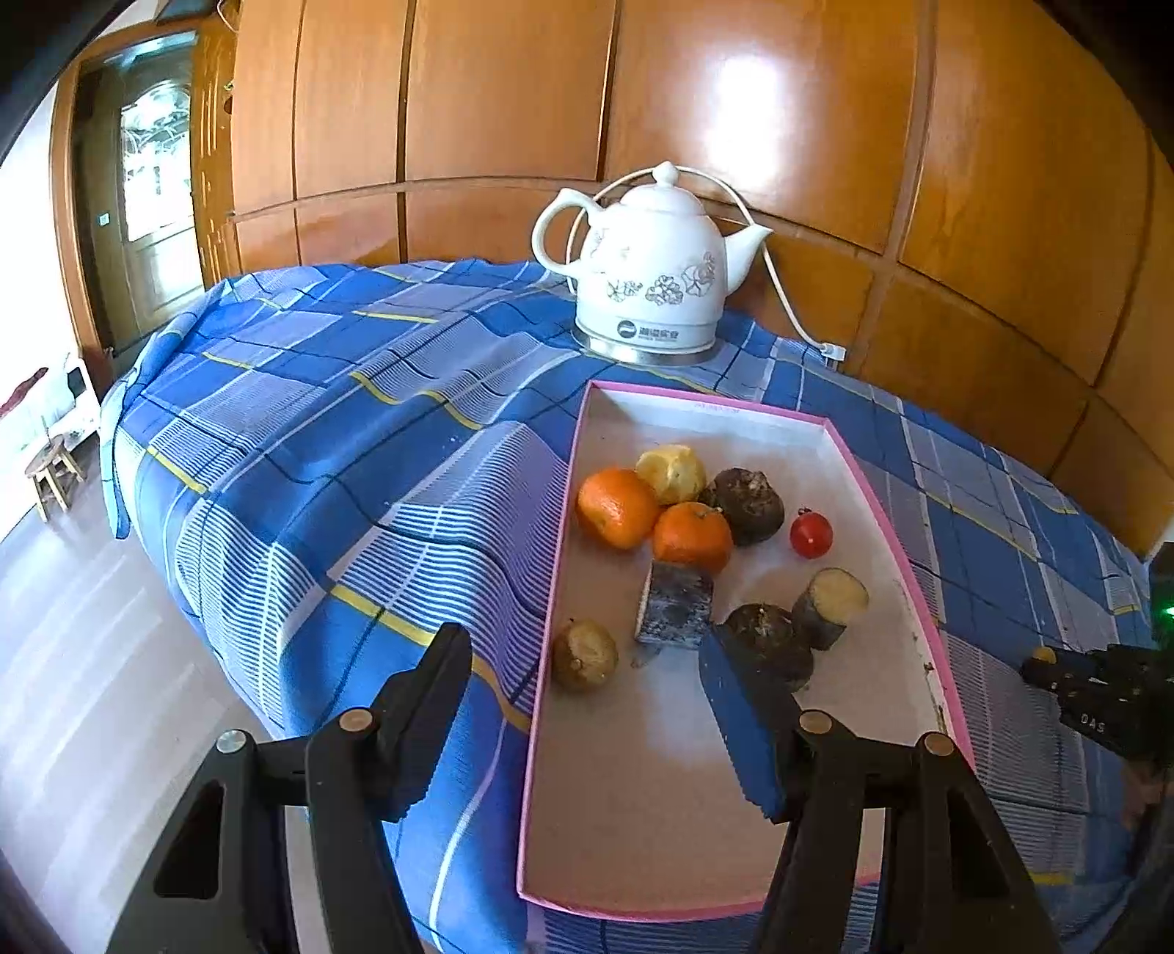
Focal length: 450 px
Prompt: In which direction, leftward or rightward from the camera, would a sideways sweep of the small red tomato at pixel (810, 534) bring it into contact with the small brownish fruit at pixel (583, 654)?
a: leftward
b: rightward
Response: a

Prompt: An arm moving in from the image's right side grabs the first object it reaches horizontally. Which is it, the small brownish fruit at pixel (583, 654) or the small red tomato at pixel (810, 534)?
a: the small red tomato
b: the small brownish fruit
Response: a

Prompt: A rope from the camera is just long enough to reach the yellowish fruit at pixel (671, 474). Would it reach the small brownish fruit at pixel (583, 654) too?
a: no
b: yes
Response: b

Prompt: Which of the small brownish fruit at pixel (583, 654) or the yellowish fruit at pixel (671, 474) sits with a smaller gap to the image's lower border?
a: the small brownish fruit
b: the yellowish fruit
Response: a

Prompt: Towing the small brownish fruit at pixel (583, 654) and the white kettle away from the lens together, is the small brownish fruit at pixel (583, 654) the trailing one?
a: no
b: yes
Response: b

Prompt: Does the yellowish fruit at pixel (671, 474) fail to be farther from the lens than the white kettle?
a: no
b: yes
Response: b

